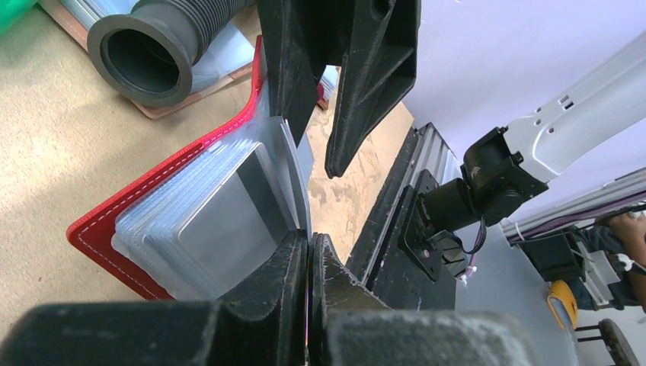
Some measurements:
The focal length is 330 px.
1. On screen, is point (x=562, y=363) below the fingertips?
yes
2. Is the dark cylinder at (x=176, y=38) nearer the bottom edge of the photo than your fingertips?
no
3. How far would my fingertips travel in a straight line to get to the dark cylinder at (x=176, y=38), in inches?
approximately 5.3 inches
